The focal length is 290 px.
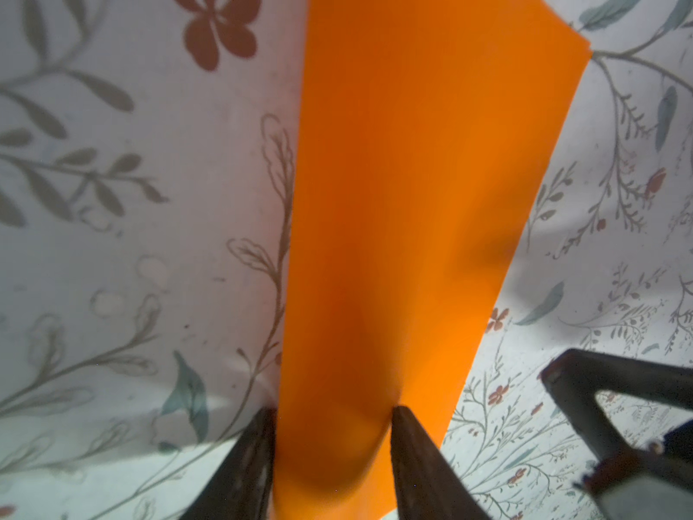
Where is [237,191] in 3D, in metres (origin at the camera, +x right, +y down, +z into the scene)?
(-0.025, -0.014, 0.064)

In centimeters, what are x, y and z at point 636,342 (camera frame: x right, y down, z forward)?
(18.5, 4.9, 19.4)

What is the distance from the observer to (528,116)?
8.6 centimetres

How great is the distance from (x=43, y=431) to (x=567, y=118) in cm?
16.7

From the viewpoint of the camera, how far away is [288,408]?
8.6 cm

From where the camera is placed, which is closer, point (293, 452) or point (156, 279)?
point (156, 279)

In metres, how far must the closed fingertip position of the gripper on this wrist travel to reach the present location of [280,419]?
0.02

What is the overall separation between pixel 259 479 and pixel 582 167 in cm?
13.9

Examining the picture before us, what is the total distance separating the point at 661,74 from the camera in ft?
0.34

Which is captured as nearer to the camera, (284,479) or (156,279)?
(156,279)

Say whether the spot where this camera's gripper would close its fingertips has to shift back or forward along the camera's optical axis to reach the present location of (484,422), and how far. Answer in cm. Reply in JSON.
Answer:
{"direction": "forward", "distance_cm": 6.3}

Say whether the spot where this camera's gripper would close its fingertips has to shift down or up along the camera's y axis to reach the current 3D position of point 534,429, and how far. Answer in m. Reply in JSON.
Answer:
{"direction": "down", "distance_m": 0.049}

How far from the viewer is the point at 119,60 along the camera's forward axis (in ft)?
0.16

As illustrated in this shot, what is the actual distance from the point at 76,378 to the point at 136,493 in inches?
1.80

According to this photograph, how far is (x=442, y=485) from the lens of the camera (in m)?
0.06

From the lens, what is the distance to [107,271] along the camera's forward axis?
6.0 cm

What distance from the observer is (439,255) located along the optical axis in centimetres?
9.0

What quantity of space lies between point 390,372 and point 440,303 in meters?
0.03

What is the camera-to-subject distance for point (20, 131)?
4.7 cm

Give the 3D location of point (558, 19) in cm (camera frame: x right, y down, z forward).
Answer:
(5.6, -5.9, 7.9)

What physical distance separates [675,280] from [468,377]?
0.15 meters

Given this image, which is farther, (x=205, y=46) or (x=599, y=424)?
(x=599, y=424)

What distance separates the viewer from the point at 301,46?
2.30 inches

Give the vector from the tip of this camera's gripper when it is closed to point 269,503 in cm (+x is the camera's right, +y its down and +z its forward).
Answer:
(-2.2, 3.0, 0.7)

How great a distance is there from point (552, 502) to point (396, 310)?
12.55 inches

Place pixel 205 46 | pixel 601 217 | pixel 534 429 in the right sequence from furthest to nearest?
1. pixel 534 429
2. pixel 601 217
3. pixel 205 46

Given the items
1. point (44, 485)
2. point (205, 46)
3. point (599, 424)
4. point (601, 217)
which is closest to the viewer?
point (205, 46)
